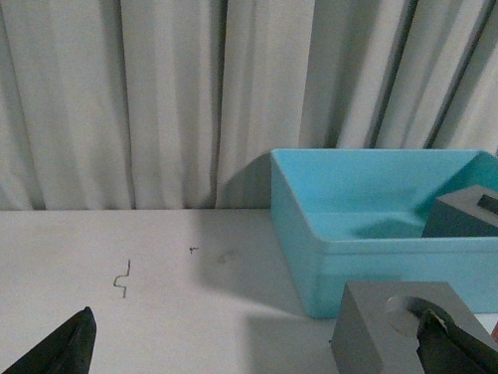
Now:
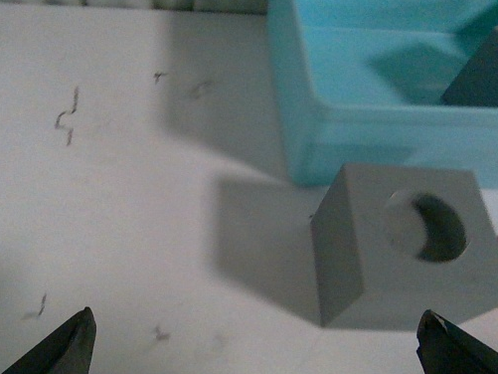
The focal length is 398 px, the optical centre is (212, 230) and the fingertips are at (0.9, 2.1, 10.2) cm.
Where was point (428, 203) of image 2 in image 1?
[420, 305]
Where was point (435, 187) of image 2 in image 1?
[422, 293]
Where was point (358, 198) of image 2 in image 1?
[362, 303]
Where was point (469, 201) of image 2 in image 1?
[452, 301]
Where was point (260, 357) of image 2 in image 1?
out of view
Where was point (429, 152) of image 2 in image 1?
[413, 277]
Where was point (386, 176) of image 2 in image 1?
[381, 287]
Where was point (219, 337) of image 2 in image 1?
out of view
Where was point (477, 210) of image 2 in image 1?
[460, 306]
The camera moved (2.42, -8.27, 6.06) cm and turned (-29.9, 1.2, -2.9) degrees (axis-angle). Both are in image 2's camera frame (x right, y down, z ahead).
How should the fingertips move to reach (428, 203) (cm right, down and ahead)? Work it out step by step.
Same point in image 1: (420, 305)
Lens distortion: small
Without the rotation = (420, 305) rotated by (29.9, -1.2, 2.9) degrees = (417, 103)
Disparity in y = 103 - 203 = -100 px
Pixels from centre = 103 - 230 = -127 px
Depth = (focal length × move down - pixels from centre × move ahead) / disparity = (398 × (-8.27) - (-127) × 6.06) / (-100) = (-3291.46 - (-769.62)) / (-100) = -2521.84 / (-100) = 25.2 cm
Right of the camera = (x - centre x) × depth / focal length = (428 - 212) × 25.2 / 398 = 13.7 cm
Down from the camera = (y - centre y) × depth / focal length = (203 - 230) × 25.2 / 398 = -1.7 cm
From the fingertips = (right, down, depth) - fingertips = (13.7, -1.7, 25.2) - (0.9, 2.1, 10.2) = (12.8, -3.8, 15.0) cm
Would the fingertips close on that exact spot? no
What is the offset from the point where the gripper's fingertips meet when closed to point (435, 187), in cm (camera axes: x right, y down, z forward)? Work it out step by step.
Same point in image 1: (422, 293)
Lens distortion: small
Without the rotation = (422, 293) rotated by (29.9, -1.2, 2.9) degrees = (423, 90)
Disparity in y = 90 - 187 = -97 px
Pixels from centre = 90 - 230 = -140 px
Depth = (focal length × move down - pixels from centre × move ahead) / disparity = (398 × (-8.27) - (-140) × 6.06) / (-97) = (-3291.46 - (-848.4)) / (-97) = -2443.06 / (-97) = 25.2 cm
Right of the camera ≈ 14.3 cm
Down from the camera ≈ -2.8 cm
From the fingertips = (right, down, depth) - fingertips = (14.3, -2.8, 25.2) - (0.9, 2.1, 10.2) = (13.4, -4.9, 15.0) cm
Would the fingertips close on that exact spot? no
